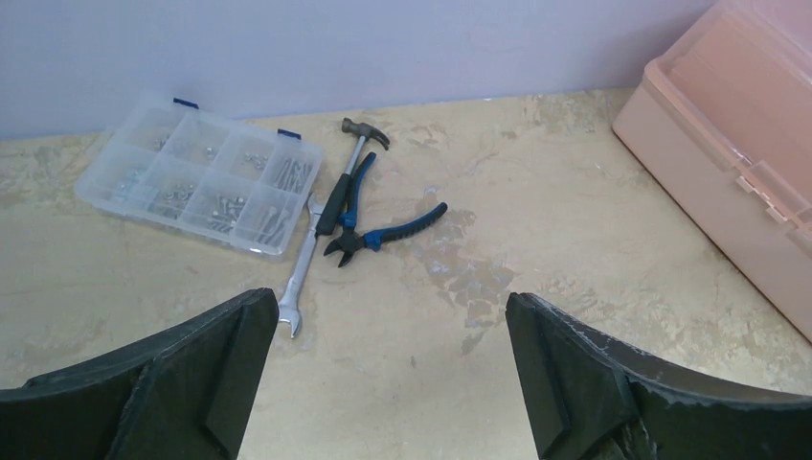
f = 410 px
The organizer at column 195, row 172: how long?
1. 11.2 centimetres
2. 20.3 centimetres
2. 20.3 centimetres
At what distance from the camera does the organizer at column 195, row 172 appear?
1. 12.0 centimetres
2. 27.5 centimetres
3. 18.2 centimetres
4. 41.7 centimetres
4. 41.7 centimetres
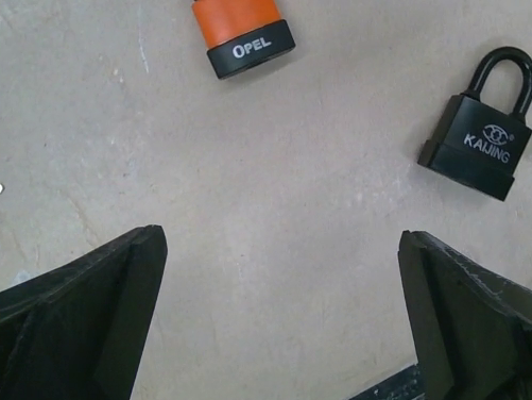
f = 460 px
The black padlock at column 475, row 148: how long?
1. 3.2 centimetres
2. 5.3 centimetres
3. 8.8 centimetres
3. 8.8 centimetres
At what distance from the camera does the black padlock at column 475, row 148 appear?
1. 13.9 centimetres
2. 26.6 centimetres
2. 26.6 centimetres
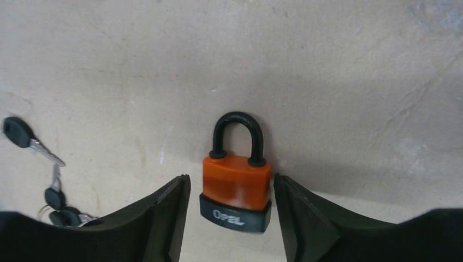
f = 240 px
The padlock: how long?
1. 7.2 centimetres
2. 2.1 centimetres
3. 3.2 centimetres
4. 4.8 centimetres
1. 7.2 centimetres
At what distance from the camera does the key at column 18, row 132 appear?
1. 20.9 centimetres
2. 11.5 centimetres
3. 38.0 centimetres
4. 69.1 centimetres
1. 20.9 centimetres
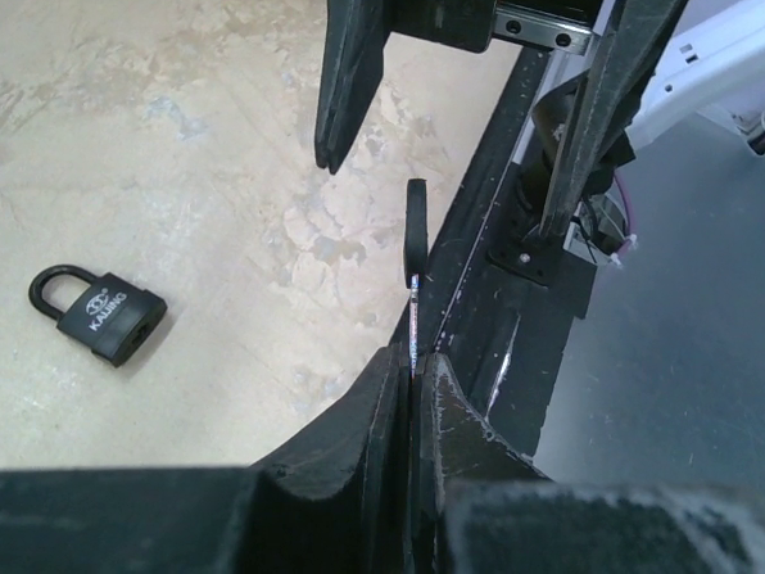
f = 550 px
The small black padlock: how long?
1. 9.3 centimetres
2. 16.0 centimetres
1. 9.3 centimetres
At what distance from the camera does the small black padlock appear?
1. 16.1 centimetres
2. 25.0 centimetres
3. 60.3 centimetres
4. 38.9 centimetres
4. 38.9 centimetres
